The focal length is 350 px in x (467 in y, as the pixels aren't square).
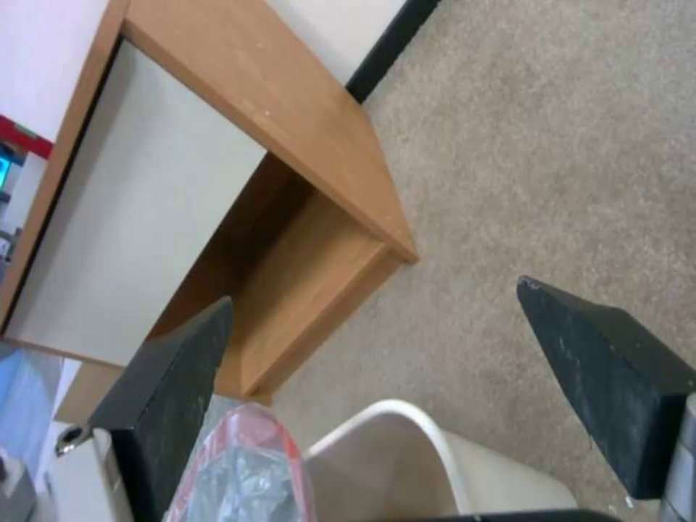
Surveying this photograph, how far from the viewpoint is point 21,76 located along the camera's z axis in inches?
23.97

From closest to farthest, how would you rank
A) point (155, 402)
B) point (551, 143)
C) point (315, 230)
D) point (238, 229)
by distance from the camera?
point (155, 402)
point (551, 143)
point (315, 230)
point (238, 229)

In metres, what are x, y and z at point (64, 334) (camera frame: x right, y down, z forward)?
(-0.387, 0.076, 0.479)

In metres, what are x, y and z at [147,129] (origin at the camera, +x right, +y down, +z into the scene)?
(-0.199, -0.098, 0.350)

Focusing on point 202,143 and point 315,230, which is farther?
point 315,230

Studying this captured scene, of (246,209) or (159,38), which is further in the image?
(246,209)

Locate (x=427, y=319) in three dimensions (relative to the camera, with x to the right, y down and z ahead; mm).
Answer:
(120, 66, 534)

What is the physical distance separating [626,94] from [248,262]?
0.700 meters

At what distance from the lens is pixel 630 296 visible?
370mm

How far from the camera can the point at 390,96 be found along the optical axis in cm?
74.3

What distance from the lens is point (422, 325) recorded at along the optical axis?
53.7 centimetres

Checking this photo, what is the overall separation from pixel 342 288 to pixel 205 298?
1.038ft

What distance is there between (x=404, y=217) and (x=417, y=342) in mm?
172

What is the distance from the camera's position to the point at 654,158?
393 mm

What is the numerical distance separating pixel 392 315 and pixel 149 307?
1.191ft

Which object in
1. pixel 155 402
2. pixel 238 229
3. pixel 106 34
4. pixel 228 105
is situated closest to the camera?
pixel 155 402

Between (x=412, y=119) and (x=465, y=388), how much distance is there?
39.8 cm

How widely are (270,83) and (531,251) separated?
373 millimetres

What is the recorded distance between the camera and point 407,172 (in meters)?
0.652

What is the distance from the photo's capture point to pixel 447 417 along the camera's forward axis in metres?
0.466

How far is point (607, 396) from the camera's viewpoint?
8.2cm

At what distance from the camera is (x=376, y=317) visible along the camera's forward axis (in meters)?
0.599

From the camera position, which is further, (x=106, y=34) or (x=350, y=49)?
(x=350, y=49)
